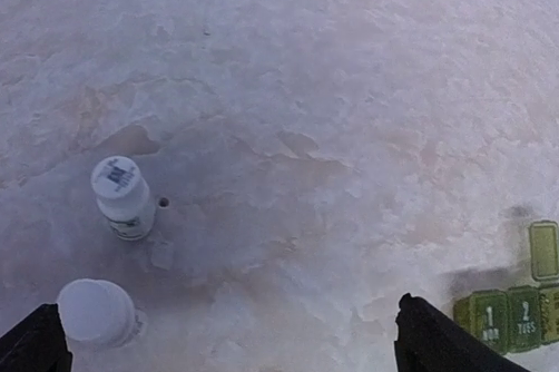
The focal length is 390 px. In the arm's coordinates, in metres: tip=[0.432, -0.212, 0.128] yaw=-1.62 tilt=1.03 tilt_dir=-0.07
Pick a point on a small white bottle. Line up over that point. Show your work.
Small white bottle: at (125, 198)
Spot straight below the gripper: (225, 344)
Offset right in the image ~ -0.048 m
Offset up in the image ~ 0.068 m
Image right, in the arm's axes = (cos(yaw), sin(yaw)) = (cos(-1.62), sin(-1.62)) = (-0.049, -0.999)
Image up, in the arm's axes = (-sin(yaw), cos(yaw)) = (0.999, -0.049)
Move = offset right * image right + offset up * image up = -0.048 * (-0.049, -0.999) + 0.068 * (0.999, -0.049) = (0.070, 0.045) m
Target = tip + move = (0.432, -0.212) + (0.070, 0.045) = (0.502, -0.167) m
Distance to move = sqrt(0.070**2 + 0.045**2) = 0.083 m
Lined up before moving (within 0.02 m)? 0.083 >= 0.02, so no
